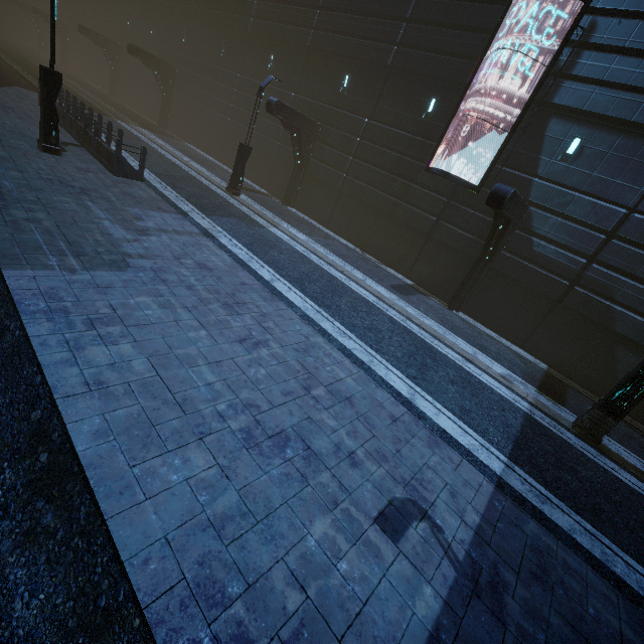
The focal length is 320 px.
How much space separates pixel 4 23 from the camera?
50.5 m

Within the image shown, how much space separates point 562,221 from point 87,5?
181 ft

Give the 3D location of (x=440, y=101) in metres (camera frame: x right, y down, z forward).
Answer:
(5.34, -9.98, 14.55)

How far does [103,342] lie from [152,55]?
31.4 meters

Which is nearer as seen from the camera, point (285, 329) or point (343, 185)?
point (285, 329)

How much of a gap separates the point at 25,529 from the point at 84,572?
882 mm

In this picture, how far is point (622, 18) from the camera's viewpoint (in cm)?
1059

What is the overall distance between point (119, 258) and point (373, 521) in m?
7.08

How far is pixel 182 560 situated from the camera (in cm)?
296

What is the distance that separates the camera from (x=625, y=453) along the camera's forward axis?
28.8 feet

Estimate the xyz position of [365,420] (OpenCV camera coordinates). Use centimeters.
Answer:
(77, 173, 567)

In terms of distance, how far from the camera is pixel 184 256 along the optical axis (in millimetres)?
8414

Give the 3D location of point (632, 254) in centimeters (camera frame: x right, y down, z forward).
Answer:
(1061, -232, 1101)

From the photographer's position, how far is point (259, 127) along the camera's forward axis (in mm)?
21703

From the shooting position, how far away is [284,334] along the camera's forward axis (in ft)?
23.1

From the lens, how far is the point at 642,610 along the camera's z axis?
4.52 m

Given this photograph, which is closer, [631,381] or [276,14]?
[631,381]

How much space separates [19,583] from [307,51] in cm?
2420

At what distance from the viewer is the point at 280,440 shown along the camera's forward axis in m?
4.56

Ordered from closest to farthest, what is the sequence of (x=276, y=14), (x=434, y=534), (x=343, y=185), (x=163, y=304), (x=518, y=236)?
(x=434, y=534), (x=163, y=304), (x=518, y=236), (x=343, y=185), (x=276, y=14)

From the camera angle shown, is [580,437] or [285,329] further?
[580,437]

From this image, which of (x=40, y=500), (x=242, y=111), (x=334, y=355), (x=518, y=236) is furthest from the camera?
(x=242, y=111)

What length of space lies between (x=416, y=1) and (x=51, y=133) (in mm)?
16161
